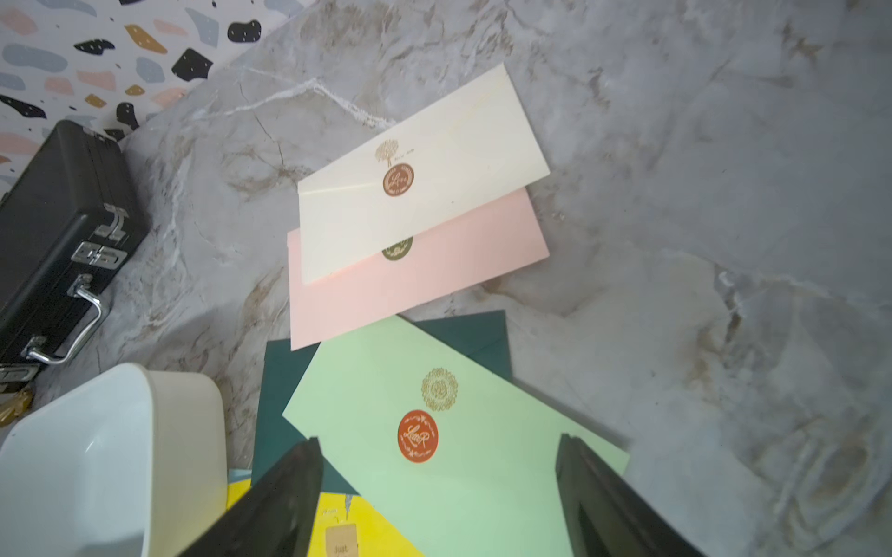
The brown round seal sticker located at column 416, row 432 left or right of gripper?

left

From the camera's viewpoint, is the cream envelope located at column 462, row 153 to the left of the gripper? (Y/N)

N

Seen in this image, does the gripper lie left or right of the pale green envelope located at column 475, row 501?

left

